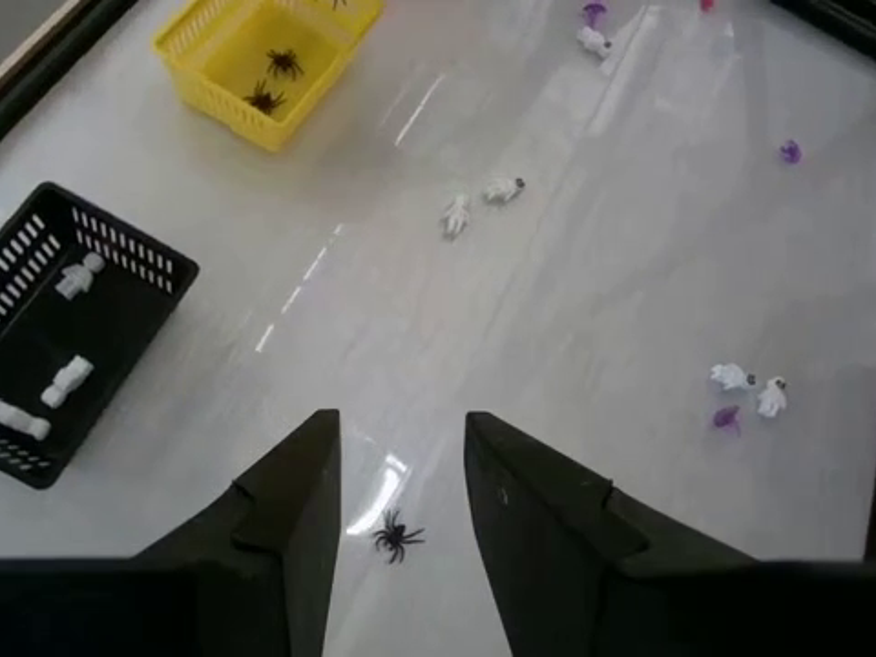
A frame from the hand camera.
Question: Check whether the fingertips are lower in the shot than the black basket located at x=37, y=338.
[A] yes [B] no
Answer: A

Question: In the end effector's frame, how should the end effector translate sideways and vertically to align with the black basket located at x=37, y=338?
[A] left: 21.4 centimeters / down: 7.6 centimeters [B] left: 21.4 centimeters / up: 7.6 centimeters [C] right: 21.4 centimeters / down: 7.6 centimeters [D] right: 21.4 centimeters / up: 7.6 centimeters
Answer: A

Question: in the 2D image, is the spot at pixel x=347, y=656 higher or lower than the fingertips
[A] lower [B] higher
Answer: A

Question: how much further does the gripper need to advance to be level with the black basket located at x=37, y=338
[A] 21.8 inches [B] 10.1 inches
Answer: B

